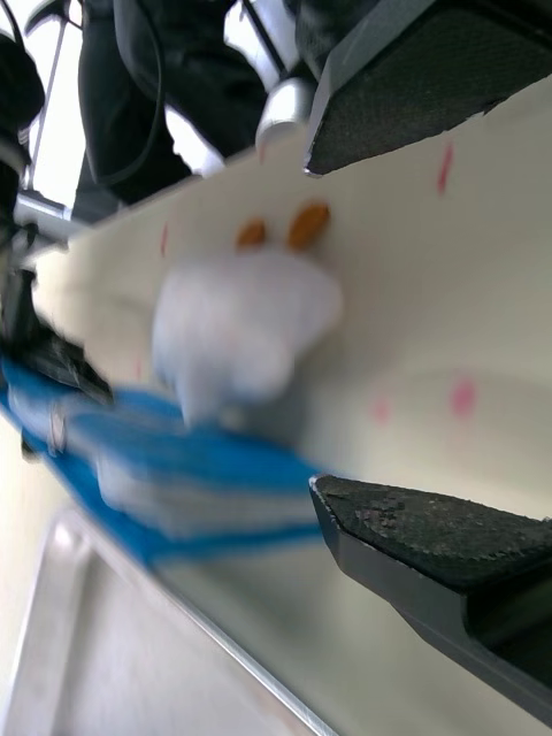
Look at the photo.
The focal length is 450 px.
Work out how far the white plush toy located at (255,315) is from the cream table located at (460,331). 7.1 centimeters
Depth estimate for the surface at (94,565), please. 28.8 centimeters
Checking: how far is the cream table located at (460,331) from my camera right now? 14.8 centimeters
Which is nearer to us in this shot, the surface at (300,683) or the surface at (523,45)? the surface at (523,45)
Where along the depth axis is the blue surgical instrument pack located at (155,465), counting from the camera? 12.5 centimeters
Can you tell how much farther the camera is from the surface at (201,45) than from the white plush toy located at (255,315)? 63.8 centimeters
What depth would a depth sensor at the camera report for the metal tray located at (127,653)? 24.7 centimeters
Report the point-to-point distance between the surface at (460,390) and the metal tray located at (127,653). 23.1 centimeters
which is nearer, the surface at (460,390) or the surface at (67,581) the surface at (460,390)
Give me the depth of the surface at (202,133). 89.9 centimeters
